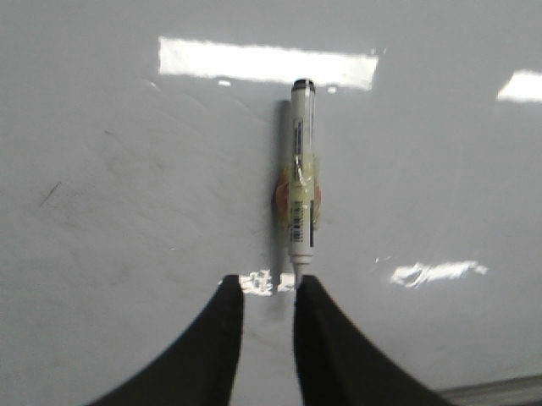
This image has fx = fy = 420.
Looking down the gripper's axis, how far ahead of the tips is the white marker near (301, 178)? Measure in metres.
0.140

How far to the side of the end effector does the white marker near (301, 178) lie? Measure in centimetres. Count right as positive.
2.0

